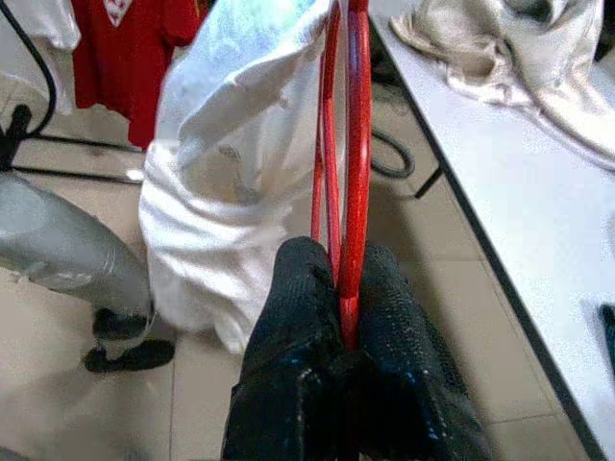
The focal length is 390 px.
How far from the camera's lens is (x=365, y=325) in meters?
0.063

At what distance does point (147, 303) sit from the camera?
62.5 cm

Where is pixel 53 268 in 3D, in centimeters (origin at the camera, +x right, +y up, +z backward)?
(-28.7, -4.9, -43.2)

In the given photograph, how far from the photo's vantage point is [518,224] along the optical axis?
47.0cm

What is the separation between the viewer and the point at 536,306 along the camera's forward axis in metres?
0.398

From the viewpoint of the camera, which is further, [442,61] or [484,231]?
[442,61]

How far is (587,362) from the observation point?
1.235 ft

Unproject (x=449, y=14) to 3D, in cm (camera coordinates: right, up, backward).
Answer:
(24.3, 36.2, -65.9)

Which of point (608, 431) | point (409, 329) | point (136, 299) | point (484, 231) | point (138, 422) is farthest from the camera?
point (138, 422)

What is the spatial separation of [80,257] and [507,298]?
1.602 feet

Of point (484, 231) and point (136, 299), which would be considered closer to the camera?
point (484, 231)

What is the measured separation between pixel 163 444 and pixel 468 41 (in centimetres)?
100.4

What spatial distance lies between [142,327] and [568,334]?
605 mm

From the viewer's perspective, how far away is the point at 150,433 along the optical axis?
82.7cm

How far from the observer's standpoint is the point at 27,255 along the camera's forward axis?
0.405 m

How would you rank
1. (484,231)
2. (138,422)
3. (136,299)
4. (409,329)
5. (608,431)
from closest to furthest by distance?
(409,329) < (608,431) < (484,231) < (136,299) < (138,422)

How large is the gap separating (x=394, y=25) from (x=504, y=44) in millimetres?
193

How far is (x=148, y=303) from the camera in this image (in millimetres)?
629

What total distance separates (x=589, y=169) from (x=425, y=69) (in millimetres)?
315

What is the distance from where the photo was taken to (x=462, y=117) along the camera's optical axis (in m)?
0.589

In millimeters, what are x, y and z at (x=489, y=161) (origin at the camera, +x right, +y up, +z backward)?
(254, 89, -536)

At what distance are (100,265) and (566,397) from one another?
528 millimetres

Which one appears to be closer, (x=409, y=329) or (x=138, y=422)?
(x=409, y=329)
